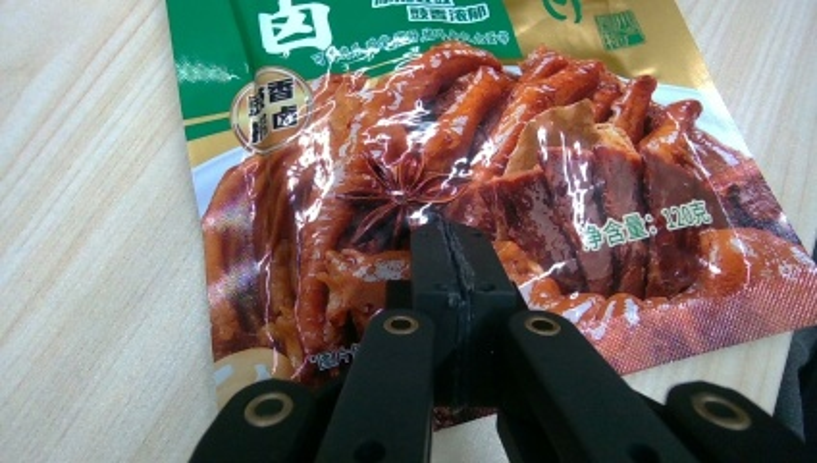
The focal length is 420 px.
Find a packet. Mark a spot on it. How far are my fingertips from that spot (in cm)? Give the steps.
Where the fingertips would meet: at (446, 255), depth ≈ 11.2 cm
Packet: at (521, 118), depth ≈ 11.8 cm
Ahead = object depth − fingertip depth = 11.8 − 11.2 = 0.6 cm
Right of the fingertips ≈ 2.2 cm
Down from the fingertips ≈ -3.8 cm
Total distance = √(ahead² + right² + down²) = √(0.6² + 2.2² + (-3.8)²) = 4.4 cm
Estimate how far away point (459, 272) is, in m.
0.08
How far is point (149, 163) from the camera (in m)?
0.12
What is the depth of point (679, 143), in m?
0.12
